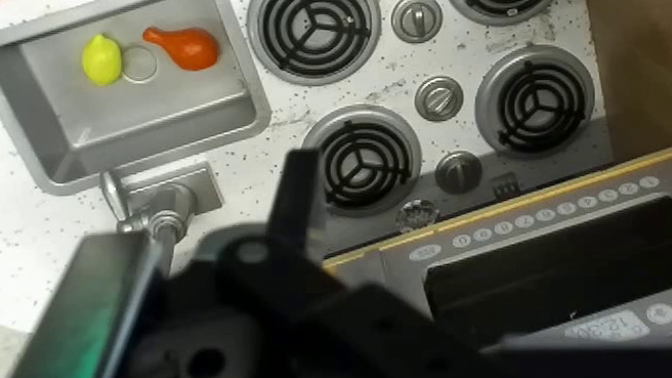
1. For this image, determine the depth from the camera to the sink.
Approx. 32.3 inches.
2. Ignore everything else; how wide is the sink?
Approx. 9.8 inches.
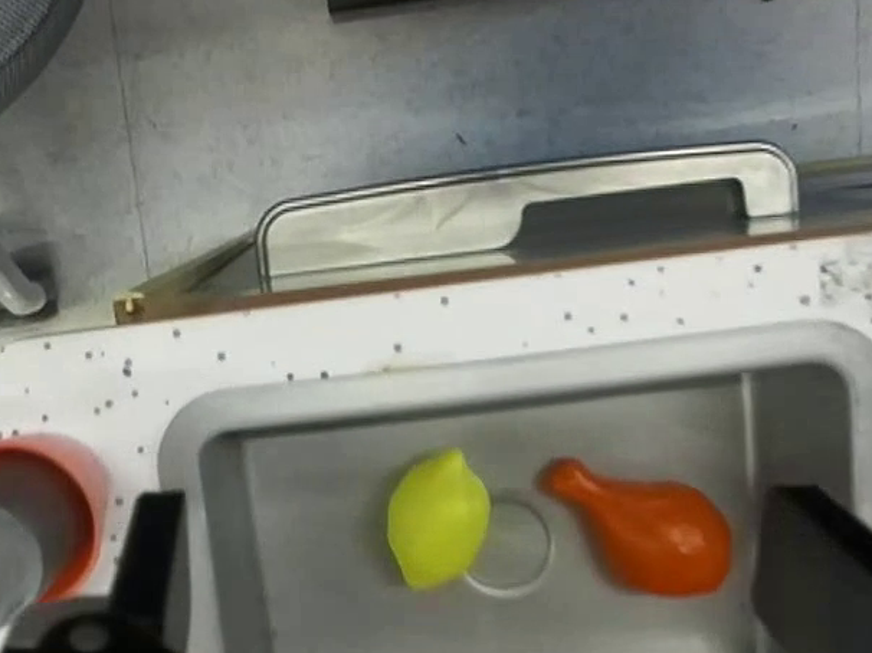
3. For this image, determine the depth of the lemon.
Approx. 15.6 inches.
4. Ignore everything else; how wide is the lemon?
Approx. 1.7 inches.
